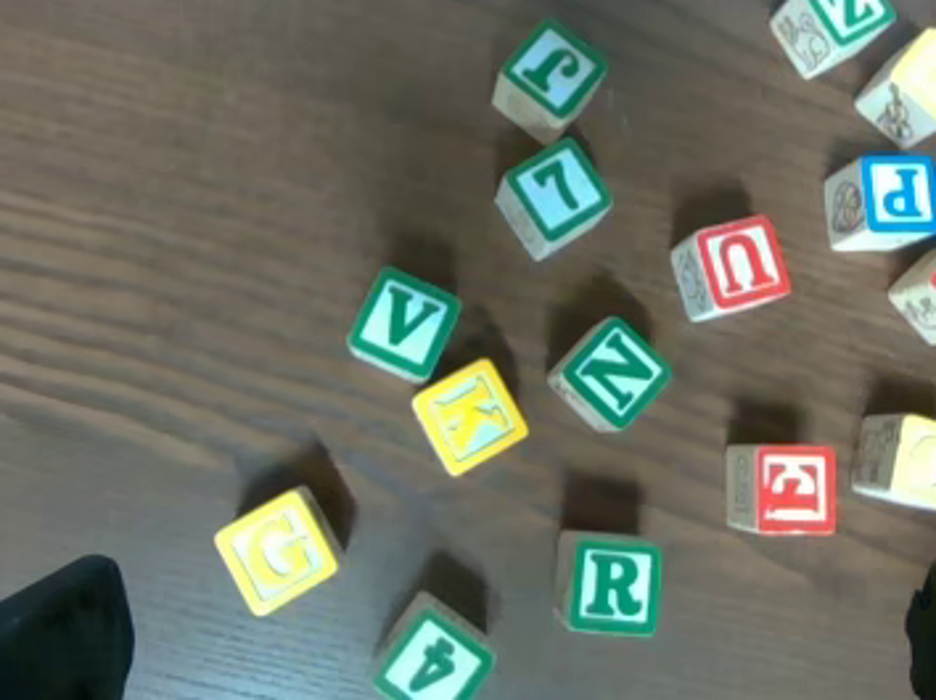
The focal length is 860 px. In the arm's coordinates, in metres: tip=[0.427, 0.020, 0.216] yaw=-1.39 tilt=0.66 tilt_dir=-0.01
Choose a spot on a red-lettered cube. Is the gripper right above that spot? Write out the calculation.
Red-lettered cube: pixel (728, 260)
Where the gripper would land: (420, 513)
Offset right in the picture ≈ 0.106 m
Offset up in the picture ≈ 0.090 m
Picture right, in the arm's axes = (cos(yaw), sin(yaw)) = (cos(-1.39), sin(-1.39)) = (0.180, -0.984)
Picture up, in the arm's axes = (-sin(yaw), cos(yaw)) = (0.984, 0.180)
Move = offset right × picture right + offset up × picture up = 0.106 × (0.180, -0.984) + 0.090 × (0.984, 0.180) = (0.108, -0.088) m
Target = tip + move = (0.427, 0.020) + (0.108, -0.088) = (0.535, -0.068) m
Length of the move = √(0.108² + (-0.088)²) = 0.139 m
Lined up (within 0.02 m)? 0.139 ≥ 0.02, so no
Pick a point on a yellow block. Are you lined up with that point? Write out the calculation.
Yellow block: pixel (464, 408)
Where the gripper would land: (420, 513)
Offset right in the picture ≈ 0.013 m
Offset up in the picture ≈ 0.035 m
Picture right, in the arm's axes = (cos(yaw), sin(yaw)) = (cos(-1.39), sin(-1.39)) = (0.180, -0.984)
Picture up, in the arm's axes = (-sin(yaw), cos(yaw)) = (0.984, 0.180)
Move = offset right × picture right + offset up × picture up = 0.013 × (0.180, -0.984) + 0.035 × (0.984, 0.180) = (0.037, -0.006) m
Target = tip + move = (0.427, 0.020) + (0.037, -0.006) = (0.464, 0.014) m
Length of the move = √(0.037² + (-0.006)²) = 0.037 m
Lined up (within 0.02 m)? 0.037 ≥ 0.02, so no
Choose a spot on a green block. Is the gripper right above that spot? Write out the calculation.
Green block: pixel (411, 313)
Where the gripper would land: (420, 513)
Offset right in the picture ≈ -0.006 m
Offset up in the picture ≈ 0.067 m
Picture right, in the arm's axes = (cos(yaw), sin(yaw)) = (cos(-1.39), sin(-1.39)) = (0.180, -0.984)
Picture up, in the arm's axes = (-sin(yaw), cos(yaw)) = (0.984, 0.180)
Move = offset right × picture right + offset up × picture up = -0.006 × (0.180, -0.984) + 0.067 × (0.984, 0.180) = (0.065, 0.018) m
Target = tip + move = (0.427, 0.020) + (0.065, 0.018) = (0.492, 0.038) m
Length of the move = √(0.065² + 0.018²) = 0.067 m
Lined up (within 0.02 m)? 0.067 ≥ 0.02, so no
